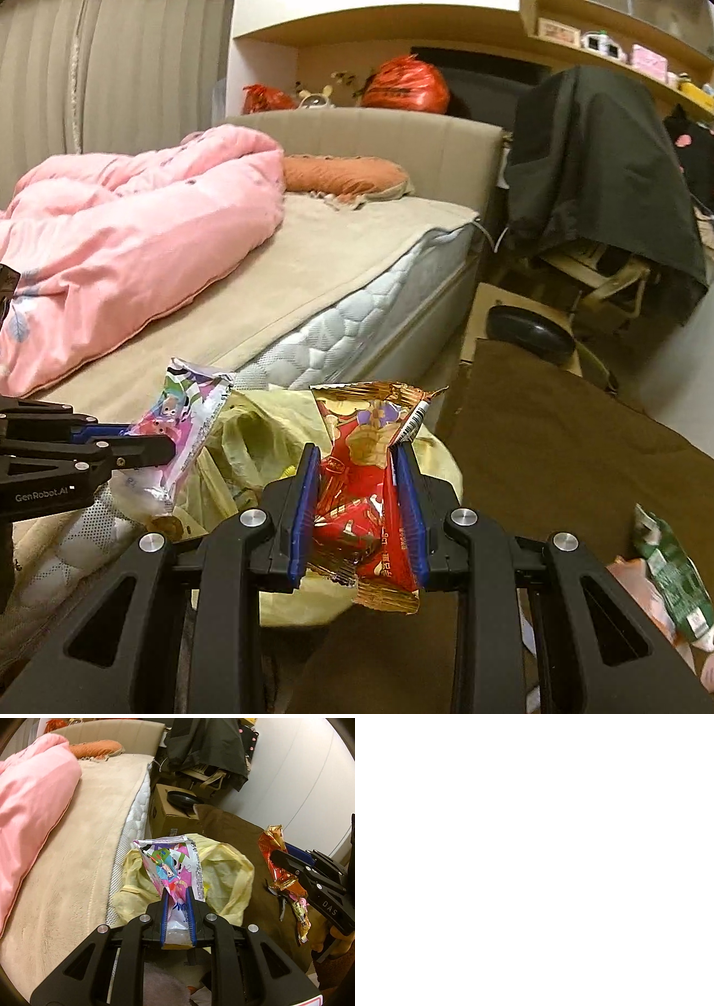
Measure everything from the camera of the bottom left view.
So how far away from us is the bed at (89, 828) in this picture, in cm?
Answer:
Depth: 21.4 cm.
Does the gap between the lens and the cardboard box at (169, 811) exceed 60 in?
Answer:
no
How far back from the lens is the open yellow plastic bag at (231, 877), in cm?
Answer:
It's 25.3 cm away.
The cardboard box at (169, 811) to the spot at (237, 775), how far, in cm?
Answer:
Close to 67.9 cm.
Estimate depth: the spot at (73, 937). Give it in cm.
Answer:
I'd estimate 10.6 cm.
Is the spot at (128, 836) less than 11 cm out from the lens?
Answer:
no
